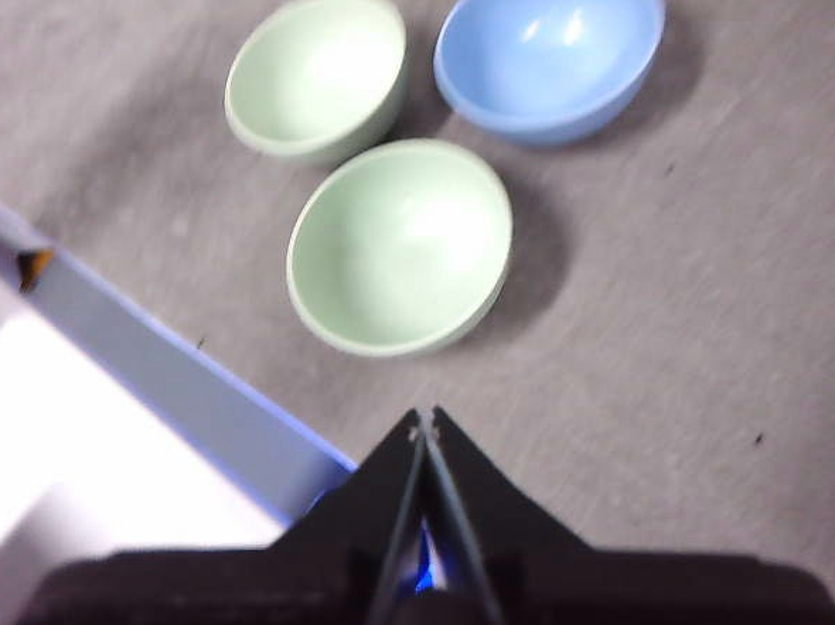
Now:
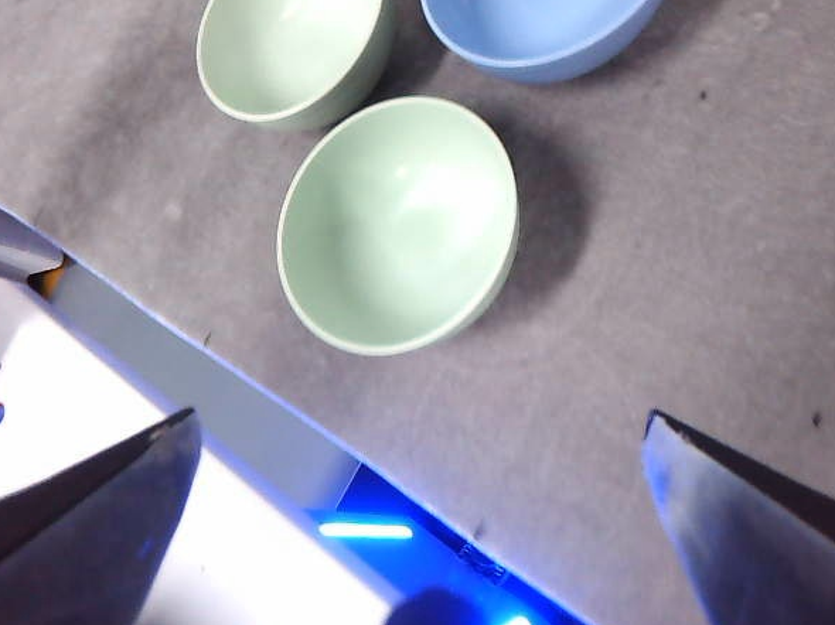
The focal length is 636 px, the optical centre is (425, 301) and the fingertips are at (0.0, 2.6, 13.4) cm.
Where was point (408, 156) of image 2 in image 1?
[413, 192]
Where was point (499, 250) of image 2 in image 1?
[490, 278]
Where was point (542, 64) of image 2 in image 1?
[540, 125]
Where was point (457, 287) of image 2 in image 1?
[449, 306]
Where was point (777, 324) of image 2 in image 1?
[728, 359]
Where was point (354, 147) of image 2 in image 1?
[365, 181]
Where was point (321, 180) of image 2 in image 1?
[332, 206]
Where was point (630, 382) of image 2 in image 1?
[598, 401]
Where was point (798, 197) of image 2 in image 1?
[748, 255]
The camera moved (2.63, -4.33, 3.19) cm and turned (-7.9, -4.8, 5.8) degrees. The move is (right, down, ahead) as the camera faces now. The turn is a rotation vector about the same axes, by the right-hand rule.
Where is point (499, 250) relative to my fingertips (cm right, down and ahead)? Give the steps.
Match in image 1: (490, 278)
Lens distortion: small
Without the rotation = (490, 278) rotated by (7.9, 4.8, -5.8) degrees = (539, 179)
Shift in y = 179 − 250 = -71 px
Pixels from centre = 179 − 301 = -122 px
Depth = (focal length × move down − pixels from centre × move ahead) / shift = (636 × (-4.33) − (-122) × 3.19) / (-71) = (-2753.88 − (-389.18)) / (-71) = -2364.7 / (-71) = 33.3 cm
Right of the camera = (x − centre x) × depth / focal length = (499 − 425) × 33.3 / 636 = 3.9 cm
Down from the camera = (y − centre y) × depth / focal length = (250 − 301) × 33.3 / 636 = -2.7 cm
Offset = (right, down, depth) − fingertips = (3.9, -2.7, 33.3) − (0.0, 2.6, 13.4) = (3.9, -5.3, 19.9) cm
Between the fingers? no
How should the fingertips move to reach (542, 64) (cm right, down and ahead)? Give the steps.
Match in image 1: (540, 125)
Lens distortion: small
Without the rotation = (540, 125) rotated by (7.9, 4.8, -5.8) degrees = (579, 7)
Shift in y = 7 − 64 = -57 px
Pixels from centre = 7 − 301 = -294 px
Depth = (focal length × move down − pixels from centre × move ahead) / shift = (636 × (-4.33) − (-294) × 3.19) / (-57) = (-2753.88 − (-937.86)) / (-57) = -1816.02 / (-57) = 31.9 cm
Right of the camera = (x − centre x) × depth / focal length = (542 − 425) × 31.9 / 636 = 5.9 cm
Down from the camera = (y − centre y) × depth / focal length = (64 − 301) × 31.9 / 636 = -11.9 cm
Offset = (right, down, depth) − fingertips = (5.9, -11.9, 31.9) − (0.0, 2.6, 13.4) = (5.9, -14.5, 18.5) cm
Between the fingers? no
